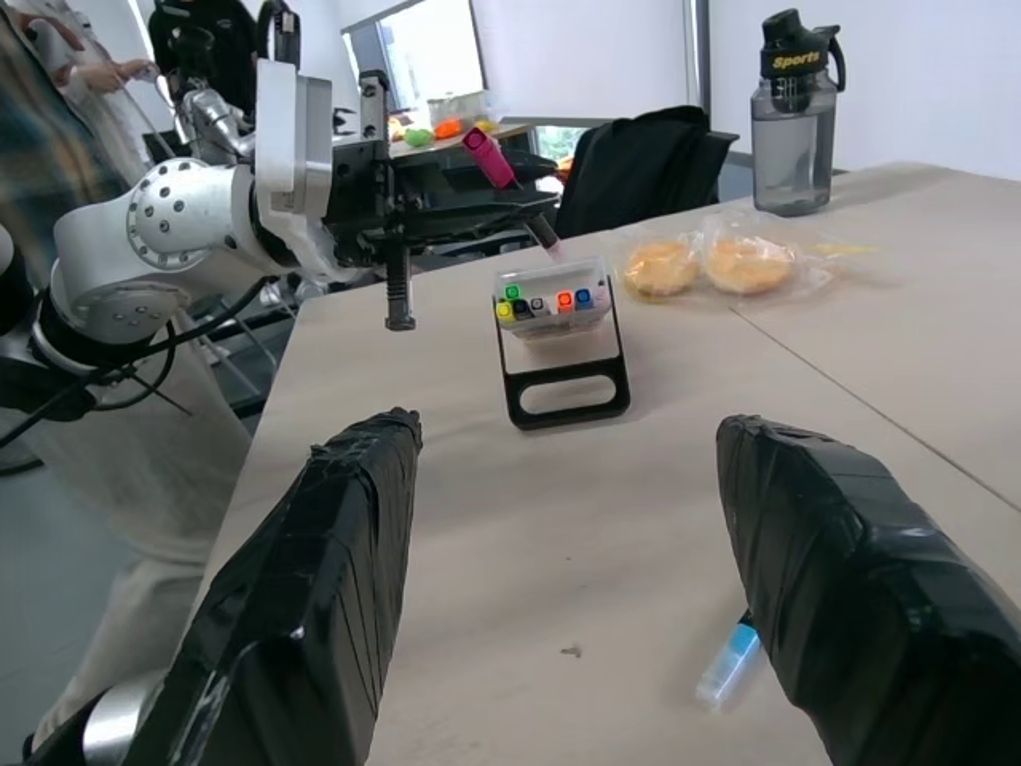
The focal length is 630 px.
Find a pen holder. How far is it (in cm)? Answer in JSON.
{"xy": [554, 311], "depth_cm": 38.3}
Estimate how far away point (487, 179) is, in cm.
29.3
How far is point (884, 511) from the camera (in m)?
0.065
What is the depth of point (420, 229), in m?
0.290
